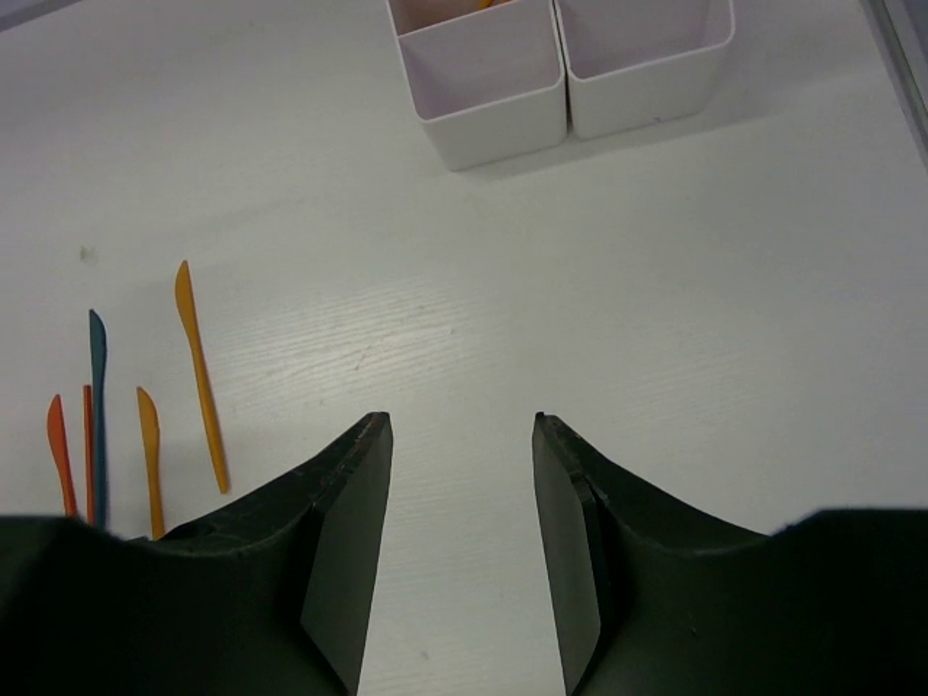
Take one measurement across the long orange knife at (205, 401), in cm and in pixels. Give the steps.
Actual span ≈ 18.4 cm
Edges: (179, 267), (223, 493)
Span in pixels = √((223 − 179)² + (493 − 267)²) = 230 px
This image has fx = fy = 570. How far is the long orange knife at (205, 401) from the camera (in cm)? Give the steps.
Distance from the camera = focal length × actual span ÷ span in pixels = 570 × 18.4 ÷ 230 = 45.6 cm
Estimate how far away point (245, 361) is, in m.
0.430
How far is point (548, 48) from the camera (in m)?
0.363
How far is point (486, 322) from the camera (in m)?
0.393
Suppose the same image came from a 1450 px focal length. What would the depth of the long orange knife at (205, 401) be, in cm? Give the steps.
Distance from the camera = focal length × actual span ÷ span in pixels = 1450 × 18.4 ÷ 230 = 116.0 cm
